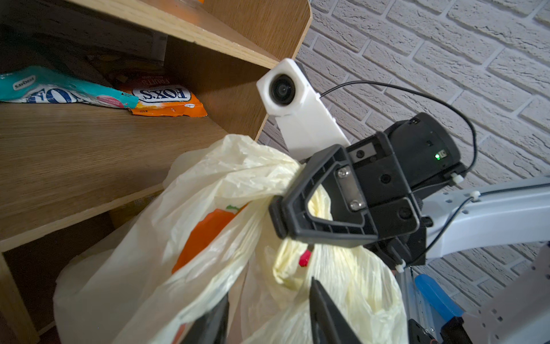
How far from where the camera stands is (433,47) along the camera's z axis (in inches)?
19.49

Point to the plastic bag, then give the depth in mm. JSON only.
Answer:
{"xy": [238, 178], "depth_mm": 98}

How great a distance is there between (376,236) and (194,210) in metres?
0.11

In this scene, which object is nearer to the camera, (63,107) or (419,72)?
(63,107)

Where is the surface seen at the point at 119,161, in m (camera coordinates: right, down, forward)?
(-0.168, -0.019, 0.215)

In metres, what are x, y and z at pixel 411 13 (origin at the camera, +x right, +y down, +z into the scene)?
(0.366, -0.400, 0.499)

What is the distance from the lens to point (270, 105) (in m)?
0.16

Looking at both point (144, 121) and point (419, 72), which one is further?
point (419, 72)

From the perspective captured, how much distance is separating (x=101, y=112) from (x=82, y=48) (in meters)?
0.14

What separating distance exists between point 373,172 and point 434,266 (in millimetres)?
726

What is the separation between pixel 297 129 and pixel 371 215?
0.282 ft

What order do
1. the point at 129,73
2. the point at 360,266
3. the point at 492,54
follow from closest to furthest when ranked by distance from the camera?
the point at 360,266
the point at 129,73
the point at 492,54

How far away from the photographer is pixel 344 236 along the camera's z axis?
10.4 cm

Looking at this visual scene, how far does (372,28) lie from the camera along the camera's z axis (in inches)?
21.63

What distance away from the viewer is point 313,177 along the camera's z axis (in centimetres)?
11.2

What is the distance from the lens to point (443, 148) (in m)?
0.17

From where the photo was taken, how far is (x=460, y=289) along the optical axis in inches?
24.01

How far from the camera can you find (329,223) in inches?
3.94
